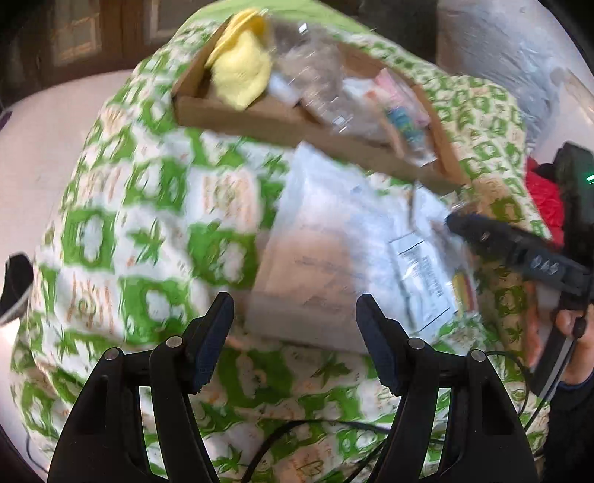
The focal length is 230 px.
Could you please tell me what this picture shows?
It shows black gripper jaws above a green-and-white patterned cloth, with plastic packets and a cardboard box of assorted items lying on it.
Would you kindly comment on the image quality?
The picture is fairly well lit but somewhat soft and blurry.
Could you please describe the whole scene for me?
A surface is covered with a green-and-white printed cloth, on which there are pale plastic packets and a shallow cardboard box holding a yellow cloth and other packaged items. Two black gripper jaws reach in from the bottom, and a hand holds another black device at the right. Black cables run across the cloth near the bottom, and a pale floor is visible at the left.
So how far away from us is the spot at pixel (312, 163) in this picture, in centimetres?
16.7 centimeters
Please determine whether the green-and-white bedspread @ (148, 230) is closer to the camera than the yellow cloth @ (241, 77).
yes
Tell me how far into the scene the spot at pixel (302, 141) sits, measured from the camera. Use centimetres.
16.0 centimeters
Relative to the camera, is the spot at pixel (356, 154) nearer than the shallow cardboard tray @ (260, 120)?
no
